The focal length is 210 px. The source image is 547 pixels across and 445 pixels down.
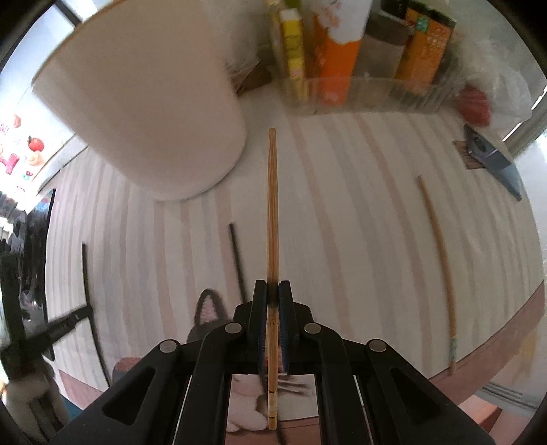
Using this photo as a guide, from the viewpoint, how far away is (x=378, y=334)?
17.8 centimetres

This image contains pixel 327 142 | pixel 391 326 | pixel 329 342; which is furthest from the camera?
pixel 327 142

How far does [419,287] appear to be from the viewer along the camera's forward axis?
0.599 ft

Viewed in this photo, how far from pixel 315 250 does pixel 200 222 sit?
5.16 inches

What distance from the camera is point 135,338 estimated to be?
0.675 ft

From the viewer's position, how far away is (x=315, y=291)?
199mm

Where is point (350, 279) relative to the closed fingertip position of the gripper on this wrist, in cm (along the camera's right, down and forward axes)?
(7.5, 1.1, 6.8)

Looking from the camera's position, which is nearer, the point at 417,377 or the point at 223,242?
the point at 417,377

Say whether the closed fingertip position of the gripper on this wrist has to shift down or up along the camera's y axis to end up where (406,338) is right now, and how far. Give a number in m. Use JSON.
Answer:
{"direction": "down", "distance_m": 0.078}

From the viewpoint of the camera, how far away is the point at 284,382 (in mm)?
177

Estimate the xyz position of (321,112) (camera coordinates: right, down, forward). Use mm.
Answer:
(63, -159, 243)

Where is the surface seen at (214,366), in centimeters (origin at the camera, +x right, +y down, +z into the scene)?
(-1.8, 4.1, 5.3)

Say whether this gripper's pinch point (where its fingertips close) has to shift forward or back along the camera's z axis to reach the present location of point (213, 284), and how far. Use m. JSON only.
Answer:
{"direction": "forward", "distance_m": 0.084}

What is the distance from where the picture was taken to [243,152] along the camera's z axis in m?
0.247

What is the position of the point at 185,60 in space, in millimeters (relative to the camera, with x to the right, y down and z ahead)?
(-58, -111, 94)

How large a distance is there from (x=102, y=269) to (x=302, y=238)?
0.958 feet

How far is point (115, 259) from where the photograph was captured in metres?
0.236

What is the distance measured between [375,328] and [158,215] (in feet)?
0.938

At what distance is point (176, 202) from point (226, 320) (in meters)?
0.153

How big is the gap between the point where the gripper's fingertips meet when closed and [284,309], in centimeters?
4.1

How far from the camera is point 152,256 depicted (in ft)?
0.753

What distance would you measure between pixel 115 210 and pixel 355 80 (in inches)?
14.82

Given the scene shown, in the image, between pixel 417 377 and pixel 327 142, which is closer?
pixel 417 377

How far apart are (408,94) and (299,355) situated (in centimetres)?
31.5

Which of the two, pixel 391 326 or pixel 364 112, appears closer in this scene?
pixel 391 326

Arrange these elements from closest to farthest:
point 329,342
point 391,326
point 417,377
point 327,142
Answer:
point 417,377, point 329,342, point 391,326, point 327,142

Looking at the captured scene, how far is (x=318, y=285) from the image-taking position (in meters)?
0.200
